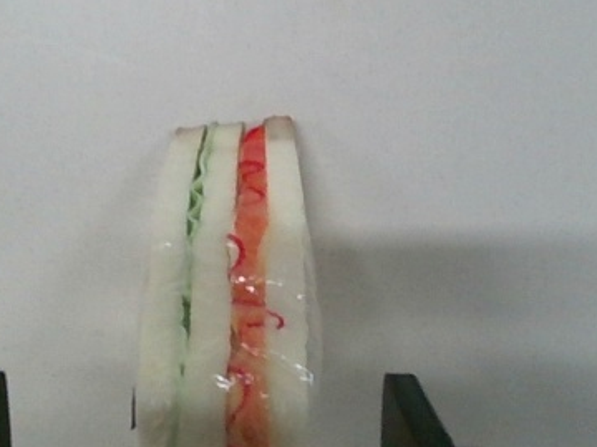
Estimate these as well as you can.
Prompt: distance from the flat cream-coloured rectangular tray located at 509,22 to the point at 322,398?
Response: 0.165 metres

Prompt: What's the 3D distance the point at 141,204 to the point at 387,235?
Response: 0.097 metres

Prompt: What's the 3D distance the point at 451,146 to the point at 483,290?
Response: 0.058 metres

Prompt: i need the depth for the flat cream-coloured rectangular tray located at 509,22
Response: 0.247 metres

